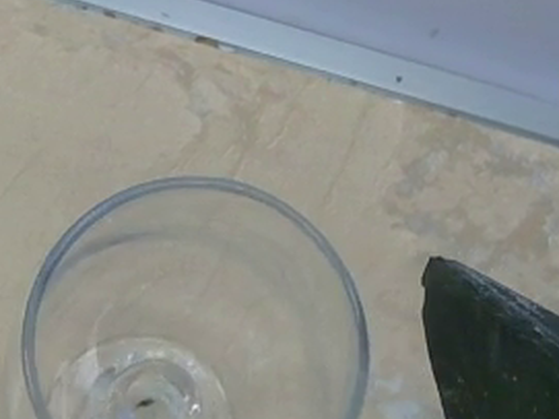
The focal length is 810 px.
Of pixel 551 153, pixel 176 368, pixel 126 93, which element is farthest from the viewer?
pixel 551 153

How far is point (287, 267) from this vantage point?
0.363 meters

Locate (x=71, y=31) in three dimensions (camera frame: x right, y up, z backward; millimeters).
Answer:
(-101, 86, -382)

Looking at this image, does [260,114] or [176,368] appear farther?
[260,114]

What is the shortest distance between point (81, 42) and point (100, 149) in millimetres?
58

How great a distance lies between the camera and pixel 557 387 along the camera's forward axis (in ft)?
0.312

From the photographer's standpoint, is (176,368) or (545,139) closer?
(176,368)

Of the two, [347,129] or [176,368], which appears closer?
[176,368]

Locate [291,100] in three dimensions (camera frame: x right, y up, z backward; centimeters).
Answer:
(0.5, 5.3, -39.5)

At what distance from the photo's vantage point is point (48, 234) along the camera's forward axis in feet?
1.127

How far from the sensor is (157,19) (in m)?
0.397

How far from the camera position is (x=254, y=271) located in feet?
1.176

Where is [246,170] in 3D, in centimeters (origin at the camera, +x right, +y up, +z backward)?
(-1.6, 1.8, -37.6)

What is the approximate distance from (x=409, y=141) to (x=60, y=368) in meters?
0.195

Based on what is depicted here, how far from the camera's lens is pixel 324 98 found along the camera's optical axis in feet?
1.311

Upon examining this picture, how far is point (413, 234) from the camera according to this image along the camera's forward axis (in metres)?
0.383

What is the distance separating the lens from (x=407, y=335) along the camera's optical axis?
364 mm

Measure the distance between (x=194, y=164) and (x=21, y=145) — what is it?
79 millimetres

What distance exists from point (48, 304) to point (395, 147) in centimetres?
17.9

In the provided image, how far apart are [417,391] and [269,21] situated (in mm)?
192

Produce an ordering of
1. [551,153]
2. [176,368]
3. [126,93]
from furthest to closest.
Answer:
[551,153], [126,93], [176,368]

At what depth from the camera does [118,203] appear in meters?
0.352

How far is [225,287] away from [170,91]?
9.9cm
